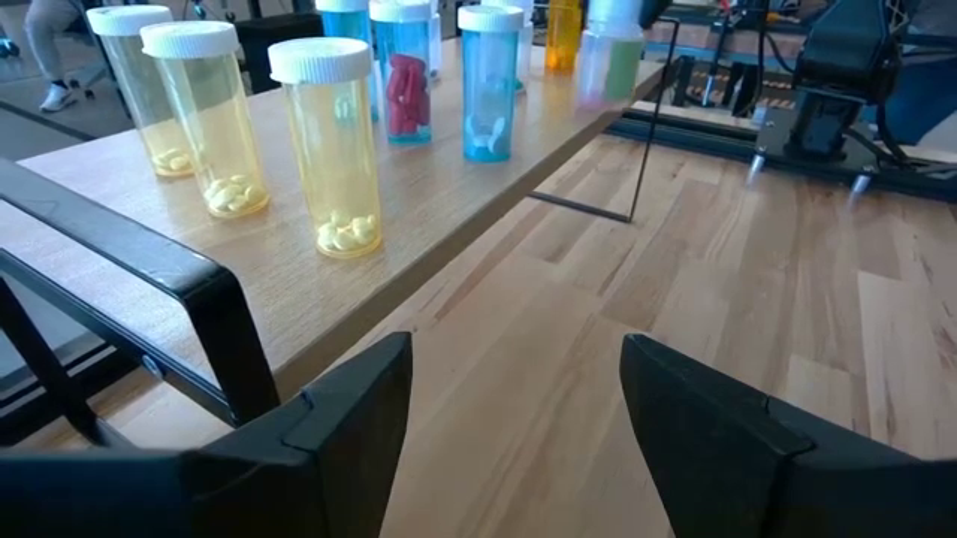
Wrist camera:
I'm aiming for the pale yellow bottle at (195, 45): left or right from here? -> left
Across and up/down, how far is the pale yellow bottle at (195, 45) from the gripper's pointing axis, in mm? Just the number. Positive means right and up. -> -96, 70
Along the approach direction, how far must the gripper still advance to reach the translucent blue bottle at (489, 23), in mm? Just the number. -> 118
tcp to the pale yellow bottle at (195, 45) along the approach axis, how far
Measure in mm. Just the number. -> 61
